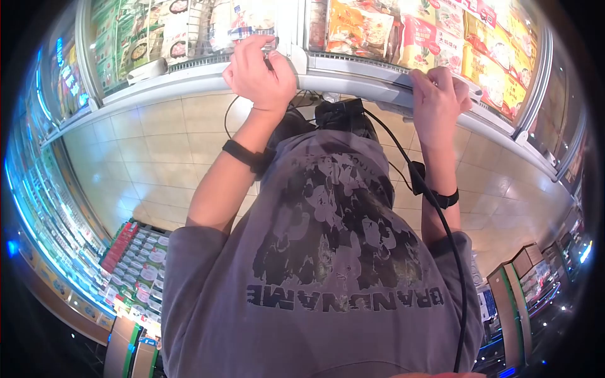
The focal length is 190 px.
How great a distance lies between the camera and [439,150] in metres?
0.239

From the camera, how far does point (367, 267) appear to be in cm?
20.6

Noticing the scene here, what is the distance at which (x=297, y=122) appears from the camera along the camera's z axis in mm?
579

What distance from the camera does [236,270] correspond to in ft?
0.662

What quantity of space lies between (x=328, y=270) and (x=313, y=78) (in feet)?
0.916

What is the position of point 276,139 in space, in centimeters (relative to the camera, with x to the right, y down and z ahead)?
(-7.0, -14.4, 52.9)

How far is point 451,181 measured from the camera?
9.95 inches

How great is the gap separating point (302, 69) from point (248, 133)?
5.38 inches

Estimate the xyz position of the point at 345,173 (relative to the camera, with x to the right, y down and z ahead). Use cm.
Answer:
(8.6, -3.3, 36.5)

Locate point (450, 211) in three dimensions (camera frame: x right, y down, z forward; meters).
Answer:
(0.260, 0.035, 0.262)

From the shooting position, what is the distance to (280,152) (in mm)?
484

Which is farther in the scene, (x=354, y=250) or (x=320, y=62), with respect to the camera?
(x=320, y=62)

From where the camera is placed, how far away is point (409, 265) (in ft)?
0.669

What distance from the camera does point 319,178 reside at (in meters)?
0.309

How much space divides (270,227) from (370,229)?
0.455 feet

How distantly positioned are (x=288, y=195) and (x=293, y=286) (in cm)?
14.1

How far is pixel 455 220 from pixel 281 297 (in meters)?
0.316

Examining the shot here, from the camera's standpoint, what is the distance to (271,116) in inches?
11.79

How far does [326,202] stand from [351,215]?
0.146 ft
